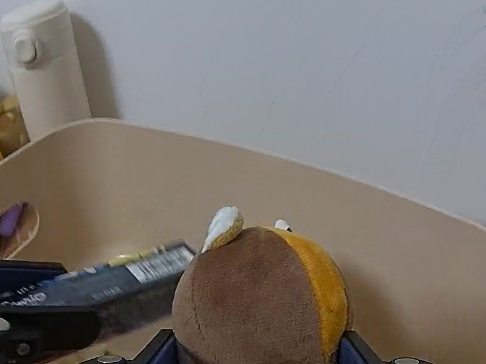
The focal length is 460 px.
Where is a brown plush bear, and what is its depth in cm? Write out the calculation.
Position in the image: (260, 305)
Edge pixels: (178, 341), (342, 333)
Size in pixels = √((342 − 178)² + (341 − 333)²) = 164 px
True size ≈ 4.8 cm
Distance = focal length × true size ÷ size in pixels = 460 × 4.8 ÷ 164 = 13.5 cm
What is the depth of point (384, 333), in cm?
26.7
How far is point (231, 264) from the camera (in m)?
0.134
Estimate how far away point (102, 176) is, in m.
0.301
